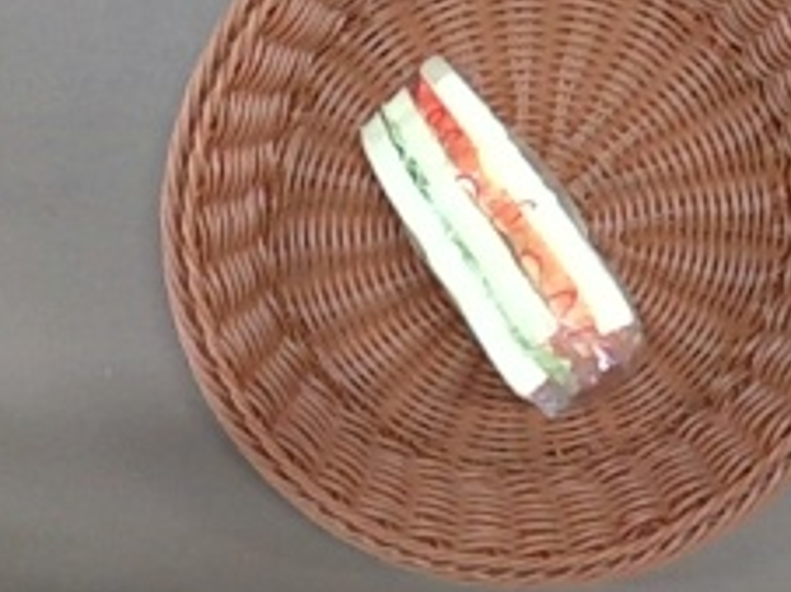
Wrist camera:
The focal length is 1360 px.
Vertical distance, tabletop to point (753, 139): 16 mm
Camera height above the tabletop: 596 mm
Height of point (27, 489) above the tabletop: 0 mm
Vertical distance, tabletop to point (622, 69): 17 mm
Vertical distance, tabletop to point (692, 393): 16 mm
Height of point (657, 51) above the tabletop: 17 mm
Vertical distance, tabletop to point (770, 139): 17 mm
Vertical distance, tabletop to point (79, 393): 0 mm
